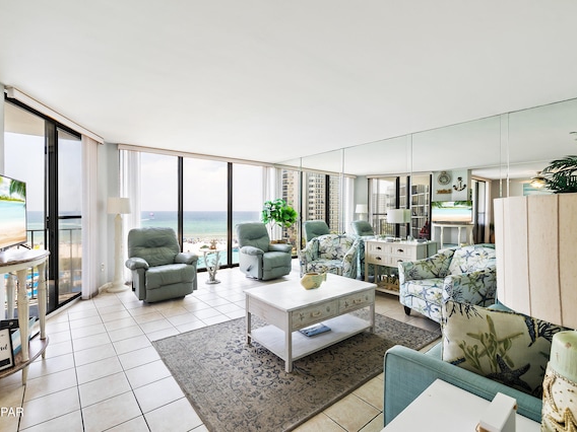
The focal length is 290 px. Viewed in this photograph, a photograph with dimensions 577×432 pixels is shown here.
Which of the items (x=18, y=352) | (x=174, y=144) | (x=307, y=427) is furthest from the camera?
(x=174, y=144)

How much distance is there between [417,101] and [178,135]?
317 centimetres

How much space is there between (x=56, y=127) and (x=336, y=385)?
421 cm

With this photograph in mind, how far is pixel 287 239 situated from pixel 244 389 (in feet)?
15.9

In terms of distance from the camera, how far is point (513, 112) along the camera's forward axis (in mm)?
3335

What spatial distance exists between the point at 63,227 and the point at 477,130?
555 centimetres

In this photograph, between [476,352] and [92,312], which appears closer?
[476,352]

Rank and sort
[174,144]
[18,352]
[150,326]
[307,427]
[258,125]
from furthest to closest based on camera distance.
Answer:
[174,144]
[258,125]
[150,326]
[18,352]
[307,427]

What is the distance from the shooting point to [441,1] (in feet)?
5.15

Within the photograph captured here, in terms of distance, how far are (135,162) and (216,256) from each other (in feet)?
6.99

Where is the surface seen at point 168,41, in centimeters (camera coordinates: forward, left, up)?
(185, 80, 115)

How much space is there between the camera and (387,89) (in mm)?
2702

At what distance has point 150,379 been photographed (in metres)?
2.13

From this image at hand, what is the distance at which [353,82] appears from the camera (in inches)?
100.0

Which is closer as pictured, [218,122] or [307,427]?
[307,427]

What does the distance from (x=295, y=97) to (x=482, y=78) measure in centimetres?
161

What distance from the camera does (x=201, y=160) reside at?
5.77m

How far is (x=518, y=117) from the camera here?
338cm

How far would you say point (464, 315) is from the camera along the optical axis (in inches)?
50.8

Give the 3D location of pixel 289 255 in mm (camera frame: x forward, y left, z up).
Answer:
(5291, 4, -722)

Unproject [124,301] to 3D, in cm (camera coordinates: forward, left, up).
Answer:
(387, 228, -119)

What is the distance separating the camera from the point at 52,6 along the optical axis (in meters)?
1.50

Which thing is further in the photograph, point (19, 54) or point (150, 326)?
point (150, 326)
